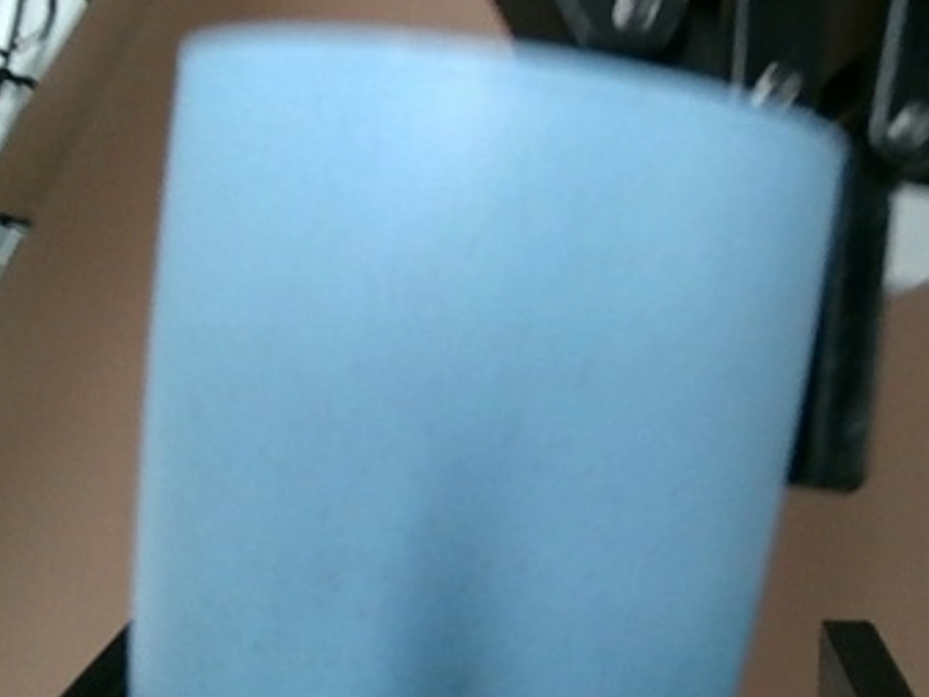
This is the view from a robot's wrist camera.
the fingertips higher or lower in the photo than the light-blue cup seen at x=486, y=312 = lower
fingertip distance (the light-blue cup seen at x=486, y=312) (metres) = 0.10
